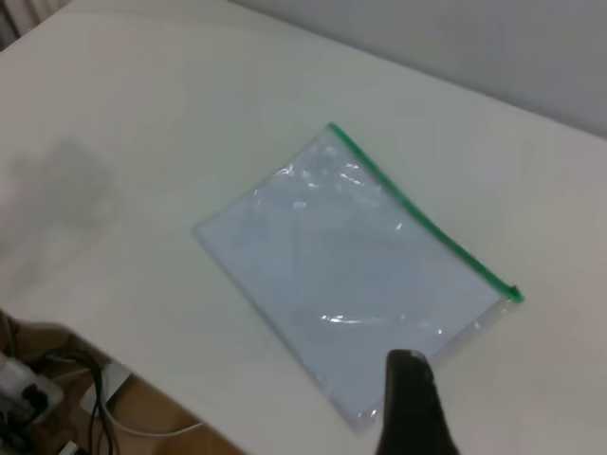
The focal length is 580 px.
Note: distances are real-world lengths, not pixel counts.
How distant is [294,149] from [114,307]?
30.5cm

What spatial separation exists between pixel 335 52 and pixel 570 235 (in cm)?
42.9

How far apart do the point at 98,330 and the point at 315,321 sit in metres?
0.240

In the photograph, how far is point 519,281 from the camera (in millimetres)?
636

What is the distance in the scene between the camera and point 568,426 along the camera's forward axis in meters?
0.549

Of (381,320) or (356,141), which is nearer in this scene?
(381,320)

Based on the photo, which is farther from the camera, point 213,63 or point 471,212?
point 213,63

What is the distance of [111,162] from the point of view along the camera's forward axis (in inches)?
30.63

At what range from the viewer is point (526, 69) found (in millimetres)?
761

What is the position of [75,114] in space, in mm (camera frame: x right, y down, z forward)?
(-320, -170, 835)

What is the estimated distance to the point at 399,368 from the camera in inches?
4.54

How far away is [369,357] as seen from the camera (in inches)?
23.54

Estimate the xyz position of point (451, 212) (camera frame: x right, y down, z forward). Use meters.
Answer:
(0.183, -0.023, 0.691)

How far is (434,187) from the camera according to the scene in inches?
28.15

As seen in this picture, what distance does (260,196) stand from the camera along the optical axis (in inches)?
28.54

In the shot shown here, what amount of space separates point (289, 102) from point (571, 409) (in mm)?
517
